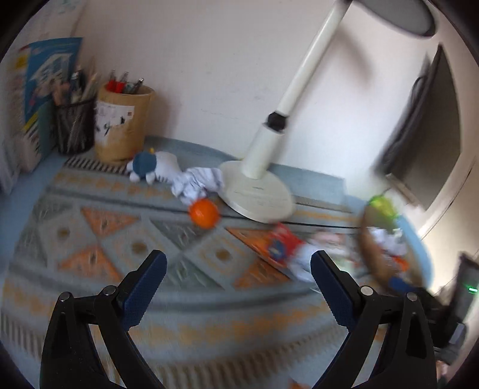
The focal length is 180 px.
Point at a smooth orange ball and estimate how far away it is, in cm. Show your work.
Pixel: (204, 213)
Opposite edges: (198, 199), (210, 229)
Size in the image = sqrt((210 - 198)^2 + (229 - 199)^2) = 32 px
Actual size: about 4.0 cm
Distance = focal length * actual size / size in the image = 180 * 4.0 / 32 = 22.5 cm
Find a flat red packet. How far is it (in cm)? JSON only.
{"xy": [278, 242], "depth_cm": 22.9}
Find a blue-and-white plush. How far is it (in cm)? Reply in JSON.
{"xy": [151, 167], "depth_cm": 23.5}
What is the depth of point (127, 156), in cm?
25.0
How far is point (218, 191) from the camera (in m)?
0.289
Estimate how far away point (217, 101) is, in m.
0.306
